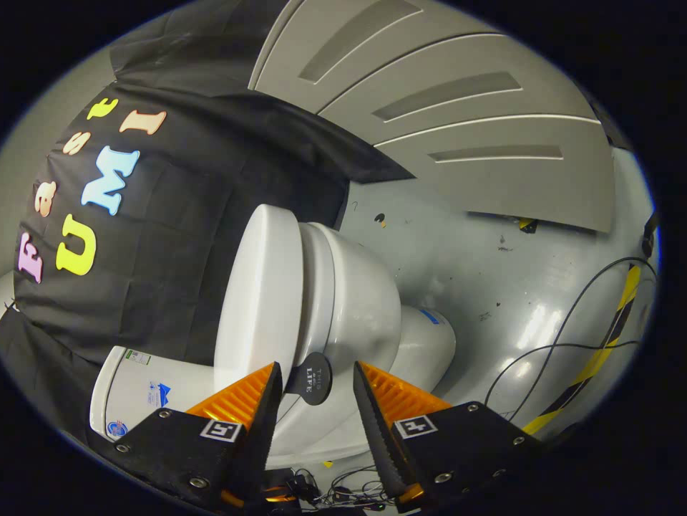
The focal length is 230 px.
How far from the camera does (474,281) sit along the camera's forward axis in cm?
51.3

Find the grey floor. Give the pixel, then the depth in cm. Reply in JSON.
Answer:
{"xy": [498, 301], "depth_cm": 44.7}

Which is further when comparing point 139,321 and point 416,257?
point 139,321

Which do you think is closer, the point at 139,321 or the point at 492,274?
the point at 492,274

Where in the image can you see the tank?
(142,390)

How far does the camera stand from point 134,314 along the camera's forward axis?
2.590 ft

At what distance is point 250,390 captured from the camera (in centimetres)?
9.3

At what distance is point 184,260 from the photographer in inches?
36.28

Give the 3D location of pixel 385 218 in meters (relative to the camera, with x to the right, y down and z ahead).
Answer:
(0.155, -0.164, 0.841)

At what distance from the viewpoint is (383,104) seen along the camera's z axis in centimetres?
23.7

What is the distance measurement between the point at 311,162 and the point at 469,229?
35.65 inches

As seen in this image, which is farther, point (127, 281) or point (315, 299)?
point (127, 281)

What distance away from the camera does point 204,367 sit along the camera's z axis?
17.07 inches

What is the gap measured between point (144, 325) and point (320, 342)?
1.20m

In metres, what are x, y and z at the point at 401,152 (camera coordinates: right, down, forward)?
(0.104, -0.210, 0.363)

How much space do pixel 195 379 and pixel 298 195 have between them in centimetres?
103.5

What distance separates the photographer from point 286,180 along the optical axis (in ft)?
3.65

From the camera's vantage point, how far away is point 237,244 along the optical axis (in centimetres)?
103.5

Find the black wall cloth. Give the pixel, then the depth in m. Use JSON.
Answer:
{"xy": [177, 236], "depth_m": 0.895}

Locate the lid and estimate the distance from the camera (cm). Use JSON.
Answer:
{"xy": [259, 301], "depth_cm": 16.6}

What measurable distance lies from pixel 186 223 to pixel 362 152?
892 mm
